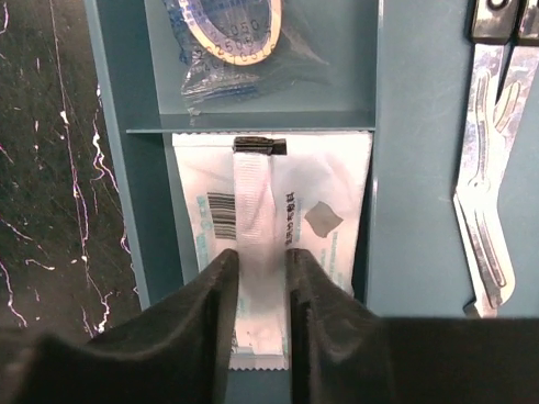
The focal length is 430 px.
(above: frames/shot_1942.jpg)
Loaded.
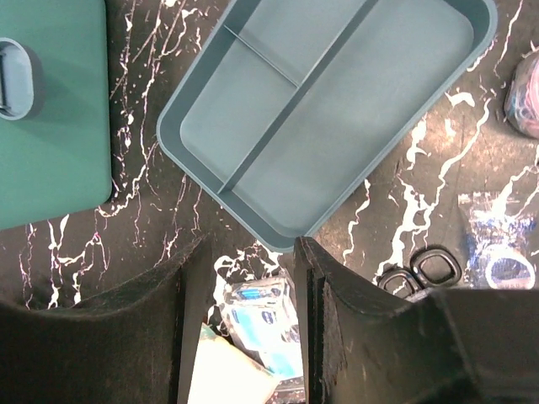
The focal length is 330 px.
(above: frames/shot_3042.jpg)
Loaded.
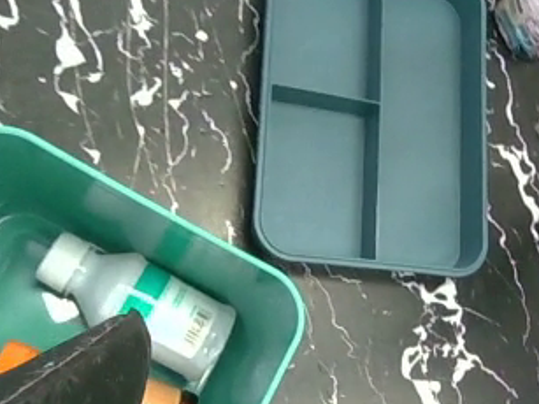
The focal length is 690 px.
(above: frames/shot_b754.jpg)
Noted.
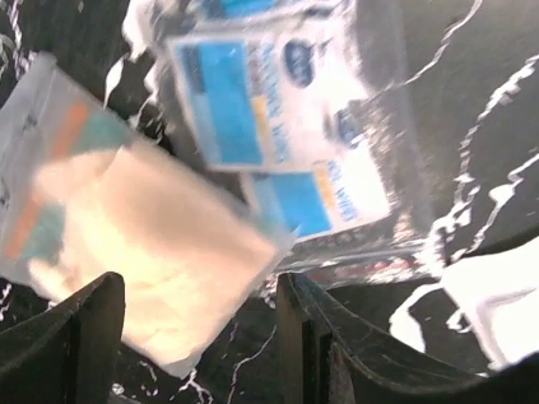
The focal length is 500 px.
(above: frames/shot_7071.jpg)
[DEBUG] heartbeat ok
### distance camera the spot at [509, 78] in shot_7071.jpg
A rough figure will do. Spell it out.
seventeen centimetres

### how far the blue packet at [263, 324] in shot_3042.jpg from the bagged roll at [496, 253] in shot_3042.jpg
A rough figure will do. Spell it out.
eighteen centimetres

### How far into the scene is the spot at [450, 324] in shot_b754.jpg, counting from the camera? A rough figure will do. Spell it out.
forty-five centimetres

